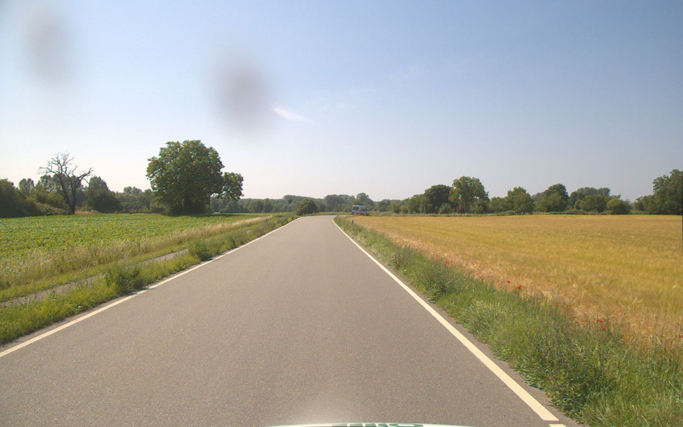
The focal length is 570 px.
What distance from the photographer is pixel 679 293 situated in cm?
1239

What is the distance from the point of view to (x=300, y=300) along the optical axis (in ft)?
32.7

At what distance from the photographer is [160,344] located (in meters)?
6.80

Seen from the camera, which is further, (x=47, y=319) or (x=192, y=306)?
(x=192, y=306)

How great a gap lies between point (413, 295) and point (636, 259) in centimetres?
1468

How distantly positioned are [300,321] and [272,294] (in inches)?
111

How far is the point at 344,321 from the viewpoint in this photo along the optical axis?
816 cm

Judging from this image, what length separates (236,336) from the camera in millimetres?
7131

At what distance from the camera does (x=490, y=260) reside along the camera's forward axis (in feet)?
62.5

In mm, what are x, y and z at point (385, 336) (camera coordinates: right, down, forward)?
(476, 1511, 7193)

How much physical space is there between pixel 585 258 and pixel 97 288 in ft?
64.8

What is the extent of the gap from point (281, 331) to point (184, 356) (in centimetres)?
148

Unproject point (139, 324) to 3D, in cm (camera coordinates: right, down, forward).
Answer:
(-290, 153, 804)

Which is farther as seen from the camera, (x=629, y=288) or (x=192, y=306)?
(x=629, y=288)

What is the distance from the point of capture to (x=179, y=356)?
245 inches

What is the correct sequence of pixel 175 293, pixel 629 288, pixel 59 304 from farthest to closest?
pixel 629 288 → pixel 175 293 → pixel 59 304

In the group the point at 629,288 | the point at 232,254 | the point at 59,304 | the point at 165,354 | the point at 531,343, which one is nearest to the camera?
the point at 531,343

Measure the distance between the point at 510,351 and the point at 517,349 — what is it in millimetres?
193

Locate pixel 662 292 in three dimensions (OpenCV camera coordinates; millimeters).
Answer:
(6548, 1629, 11916)

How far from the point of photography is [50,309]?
8.47m

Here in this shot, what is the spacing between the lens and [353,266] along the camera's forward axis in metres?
16.4

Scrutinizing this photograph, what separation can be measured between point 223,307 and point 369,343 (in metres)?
3.36

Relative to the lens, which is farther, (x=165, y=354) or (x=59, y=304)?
(x=59, y=304)
